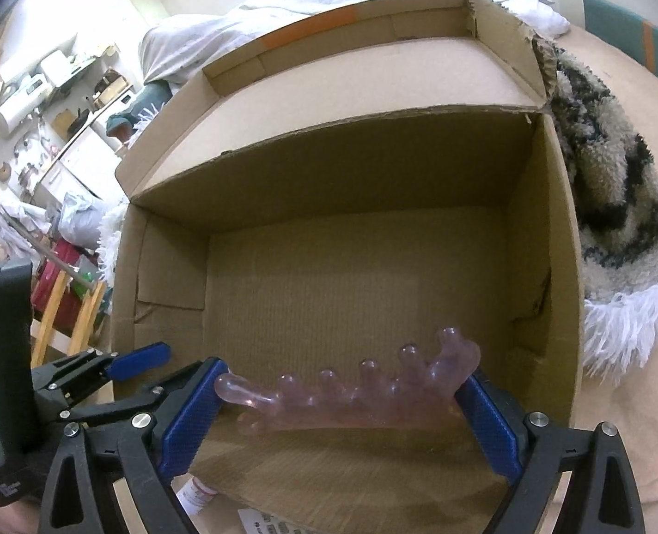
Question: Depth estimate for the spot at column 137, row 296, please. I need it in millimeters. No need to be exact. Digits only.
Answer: 193

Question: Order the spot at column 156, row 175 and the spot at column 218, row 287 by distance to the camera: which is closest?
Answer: spot at column 156, row 175

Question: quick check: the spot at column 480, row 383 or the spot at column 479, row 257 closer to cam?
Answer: spot at column 480, row 383

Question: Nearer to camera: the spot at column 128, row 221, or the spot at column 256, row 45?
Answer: spot at column 128, row 221

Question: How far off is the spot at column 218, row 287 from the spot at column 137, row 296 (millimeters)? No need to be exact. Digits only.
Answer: 83

